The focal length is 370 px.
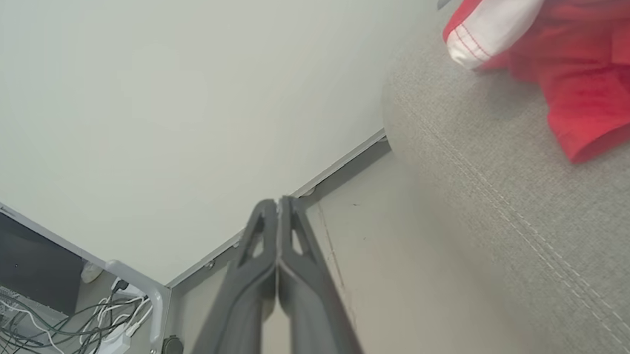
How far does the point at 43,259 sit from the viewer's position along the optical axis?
145.3 cm

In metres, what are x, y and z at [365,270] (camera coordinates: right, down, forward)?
(0.096, 0.182, 0.717)

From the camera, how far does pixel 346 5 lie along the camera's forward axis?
0.664m

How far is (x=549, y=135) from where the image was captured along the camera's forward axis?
0.246 meters

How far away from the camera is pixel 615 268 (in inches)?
7.59

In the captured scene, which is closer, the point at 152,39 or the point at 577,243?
the point at 577,243

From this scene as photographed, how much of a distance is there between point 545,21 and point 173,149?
26.43 inches

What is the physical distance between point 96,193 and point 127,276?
266mm

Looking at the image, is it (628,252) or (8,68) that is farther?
(8,68)

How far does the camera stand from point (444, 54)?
372 millimetres

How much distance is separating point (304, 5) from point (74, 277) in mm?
1595

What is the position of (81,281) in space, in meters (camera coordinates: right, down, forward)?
(-1.087, 0.491, 1.573)

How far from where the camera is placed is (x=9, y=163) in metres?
0.667

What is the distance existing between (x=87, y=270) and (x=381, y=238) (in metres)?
1.373

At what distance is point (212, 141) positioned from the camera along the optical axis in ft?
2.456

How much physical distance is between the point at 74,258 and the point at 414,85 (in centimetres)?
180.5

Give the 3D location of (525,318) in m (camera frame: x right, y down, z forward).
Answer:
(0.140, 0.095, 0.256)

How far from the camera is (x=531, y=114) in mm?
264

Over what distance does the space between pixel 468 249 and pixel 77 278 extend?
1.779 meters

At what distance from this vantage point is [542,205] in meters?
0.234

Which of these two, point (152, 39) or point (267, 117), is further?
point (267, 117)

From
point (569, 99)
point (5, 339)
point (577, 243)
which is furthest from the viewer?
point (5, 339)

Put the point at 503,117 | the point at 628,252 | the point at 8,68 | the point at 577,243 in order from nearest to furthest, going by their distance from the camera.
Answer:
1. the point at 628,252
2. the point at 577,243
3. the point at 503,117
4. the point at 8,68
